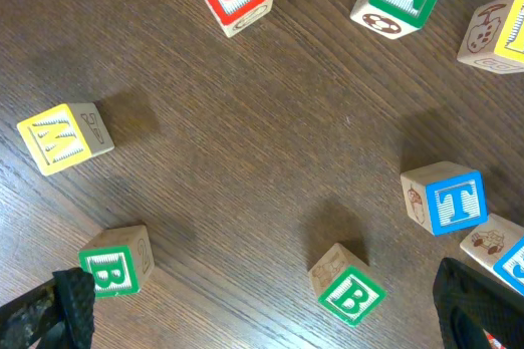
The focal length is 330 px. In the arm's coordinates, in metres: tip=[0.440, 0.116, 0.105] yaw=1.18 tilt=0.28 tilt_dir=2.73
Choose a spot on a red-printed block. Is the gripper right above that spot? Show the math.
Red-printed block: at (239, 4)
Where the gripper would land: (252, 191)
Gap right in the picture: about -0.006 m
Gap up in the picture: about 0.100 m
Picture right, in the arm's axes = (cos(yaw), sin(yaw)) = (cos(1.18), sin(1.18)) = (0.381, 0.925)
Picture up, in the arm's axes = (-sin(yaw), cos(yaw)) = (-0.925, 0.381)
Move = gap right * picture right + gap up * picture up = -0.006 * (0.381, 0.925) + 0.100 * (-0.925, 0.381) = (-0.095, 0.033) m
Goal = tip + move = (0.440, 0.116) + (-0.095, 0.033) = (0.345, 0.149) m
Length of the move = sqrt((-0.095)^2 + 0.033^2) = 0.101 m
Lined up (within 0.02 m)? 0.101 >= 0.02, so no
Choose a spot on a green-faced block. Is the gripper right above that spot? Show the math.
Green-faced block: at (116, 257)
Where the gripper would land: (252, 191)
Gap right in the picture: about -0.075 m
Gap up in the picture: about -0.030 m
Picture right, in the arm's axes = (cos(yaw), sin(yaw)) = (cos(1.18), sin(1.18)) = (0.381, 0.925)
Picture up, in the arm's axes = (-sin(yaw), cos(yaw)) = (-0.925, 0.381)
Move = gap right * picture right + gap up * picture up = -0.075 * (0.381, 0.925) + (-0.030) * (-0.925, 0.381) = (-0.001, -0.081) m
Goal = tip + move = (0.440, 0.116) + (-0.001, -0.081) = (0.439, 0.035) m
Length of the move = sqrt((-0.001)^2 + (-0.081)^2) = 0.081 m
Lined up (within 0.02 m)? 0.081 >= 0.02, so no
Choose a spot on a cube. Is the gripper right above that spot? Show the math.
Cube: at (65, 134)
Where the gripper would land: (252, 191)
Gap right in the picture: about -0.097 m
Gap up in the picture: about 0.038 m
Picture right, in the arm's axes = (cos(yaw), sin(yaw)) = (cos(1.18), sin(1.18)) = (0.381, 0.925)
Picture up, in the arm's axes = (-sin(yaw), cos(yaw)) = (-0.925, 0.381)
Move = gap right * picture right + gap up * picture up = -0.097 * (0.381, 0.925) + 0.038 * (-0.925, 0.381) = (-0.072, -0.075) m
Goal = tip + move = (0.440, 0.116) + (-0.072, -0.075) = (0.368, 0.041) m
Length of the move = sqrt((-0.072)^2 + (-0.075)^2) = 0.104 m
Lined up (within 0.02 m)? 0.104 >= 0.02, so no
